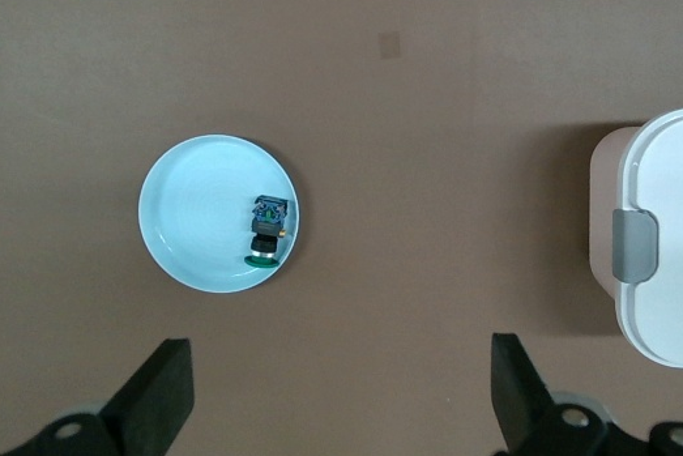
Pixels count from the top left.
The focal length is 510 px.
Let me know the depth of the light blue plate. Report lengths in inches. The camera is 23.3 inches from the light blue plate.
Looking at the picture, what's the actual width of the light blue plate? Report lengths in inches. Looks like 7.2 inches.
